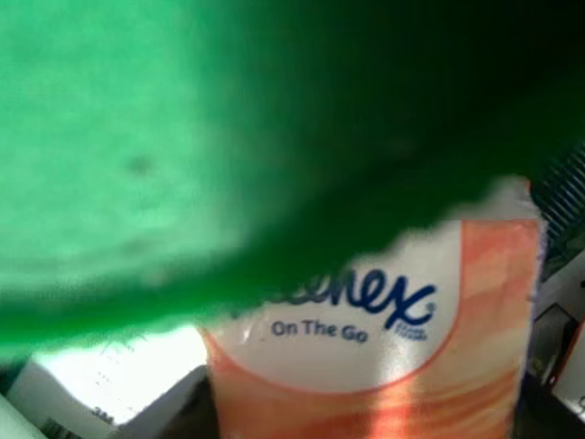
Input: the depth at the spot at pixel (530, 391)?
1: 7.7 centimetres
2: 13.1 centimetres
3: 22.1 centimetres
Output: 1
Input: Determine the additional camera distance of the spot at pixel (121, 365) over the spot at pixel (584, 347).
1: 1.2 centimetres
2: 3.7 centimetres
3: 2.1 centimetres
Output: 2
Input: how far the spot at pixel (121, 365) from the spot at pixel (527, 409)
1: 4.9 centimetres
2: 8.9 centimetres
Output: 2
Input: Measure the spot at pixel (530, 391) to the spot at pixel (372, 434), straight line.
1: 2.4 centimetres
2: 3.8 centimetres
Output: 1
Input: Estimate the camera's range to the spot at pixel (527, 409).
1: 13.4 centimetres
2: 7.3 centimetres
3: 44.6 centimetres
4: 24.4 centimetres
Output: 2
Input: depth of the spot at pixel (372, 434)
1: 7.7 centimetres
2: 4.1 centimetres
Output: 1
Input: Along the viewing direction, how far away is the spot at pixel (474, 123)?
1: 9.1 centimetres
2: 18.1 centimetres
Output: 1
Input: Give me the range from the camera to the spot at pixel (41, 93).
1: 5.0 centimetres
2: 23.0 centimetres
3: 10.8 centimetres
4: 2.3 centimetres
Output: 3
